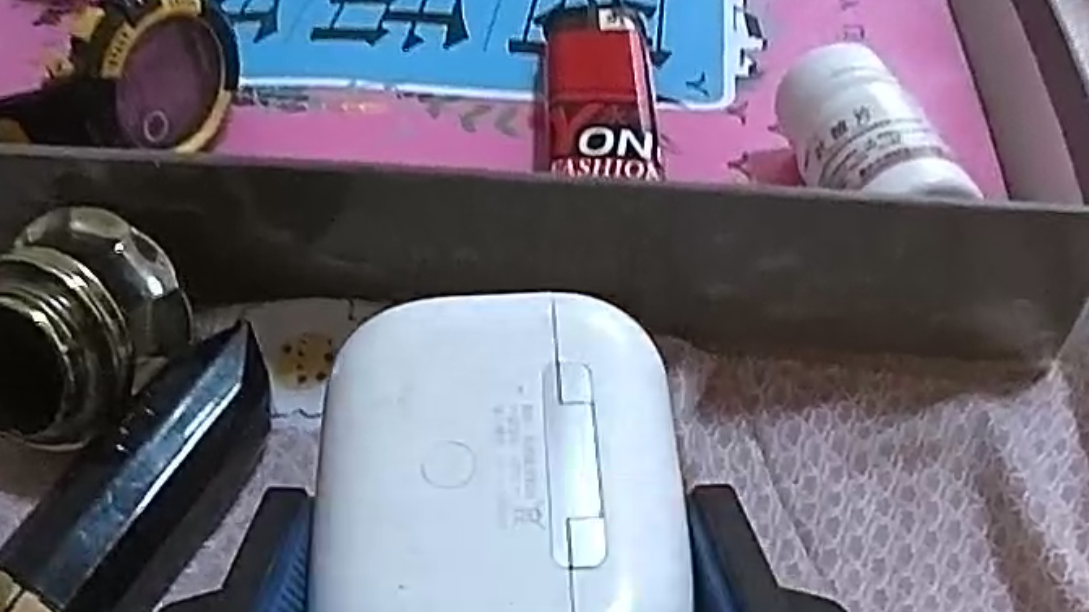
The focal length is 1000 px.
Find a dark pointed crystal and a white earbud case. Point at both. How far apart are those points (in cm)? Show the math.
Dark pointed crystal: at (125, 551), depth ≈ 14.6 cm
White earbud case: at (507, 518), depth ≈ 10.5 cm
Offset across the image ≈ 6.4 cm
Depth offset = 14.6 − 10.5 = 4.1 cm
Straight-line distance = √(offset across the image² + depth offset²) = √(6.4² + 4.1²) = 7.6 cm
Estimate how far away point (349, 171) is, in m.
0.162
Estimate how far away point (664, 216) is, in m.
0.159
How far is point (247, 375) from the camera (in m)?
0.170
